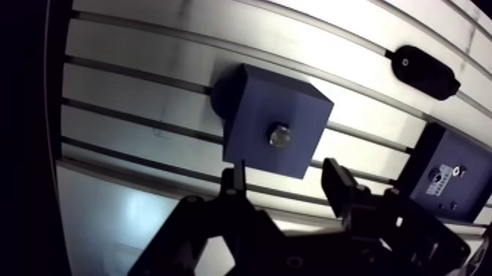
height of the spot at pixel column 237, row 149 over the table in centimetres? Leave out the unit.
7.2

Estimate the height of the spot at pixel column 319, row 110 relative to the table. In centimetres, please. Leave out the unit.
7.0

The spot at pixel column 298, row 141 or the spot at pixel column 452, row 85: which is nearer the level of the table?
spot at pixel column 452, row 85

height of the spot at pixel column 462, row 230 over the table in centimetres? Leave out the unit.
0.0

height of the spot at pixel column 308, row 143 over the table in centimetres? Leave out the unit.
7.1

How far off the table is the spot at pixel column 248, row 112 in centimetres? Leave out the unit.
7.1

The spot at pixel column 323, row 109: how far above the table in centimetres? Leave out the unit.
7.1

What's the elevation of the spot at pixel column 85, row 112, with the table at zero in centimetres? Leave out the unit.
0.0

